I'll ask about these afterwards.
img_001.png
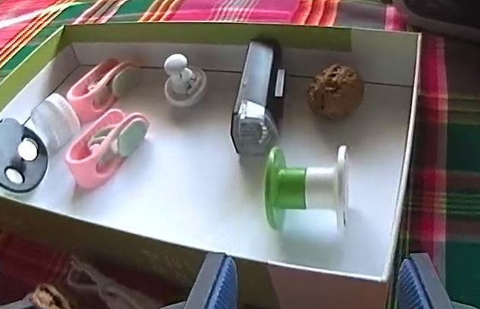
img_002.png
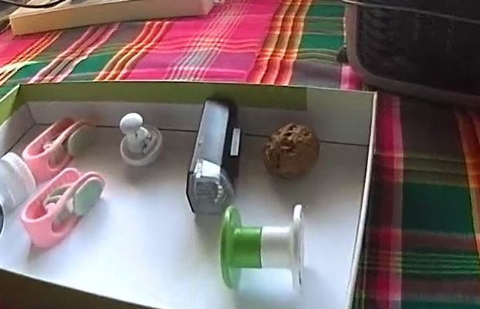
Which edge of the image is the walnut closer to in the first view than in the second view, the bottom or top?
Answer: Top.
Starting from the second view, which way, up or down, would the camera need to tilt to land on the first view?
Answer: Down.
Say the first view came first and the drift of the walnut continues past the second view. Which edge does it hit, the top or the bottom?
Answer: The bottom.
